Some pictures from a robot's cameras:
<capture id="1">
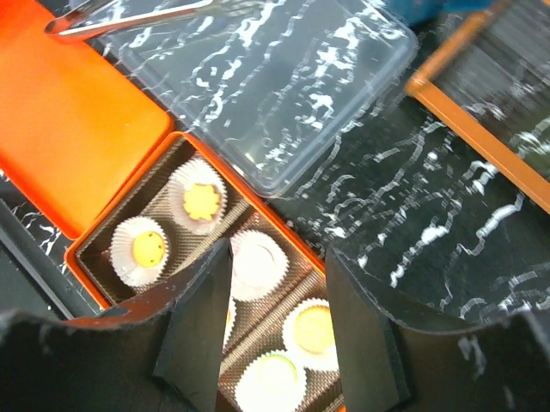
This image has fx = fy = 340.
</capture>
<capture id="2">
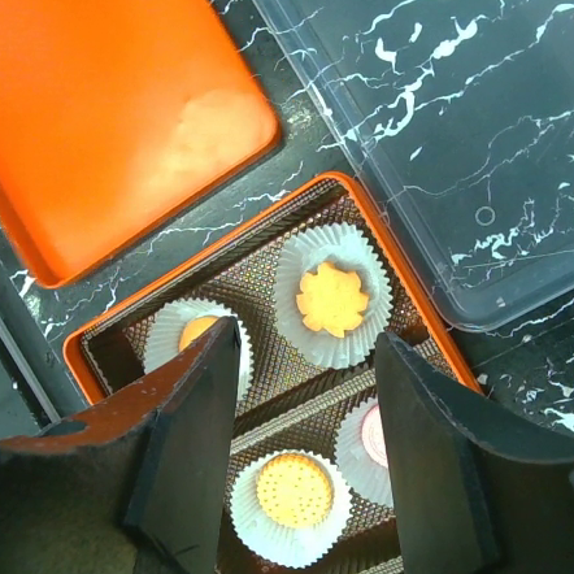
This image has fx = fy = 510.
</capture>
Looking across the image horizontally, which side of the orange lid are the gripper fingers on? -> right
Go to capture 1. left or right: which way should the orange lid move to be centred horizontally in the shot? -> right
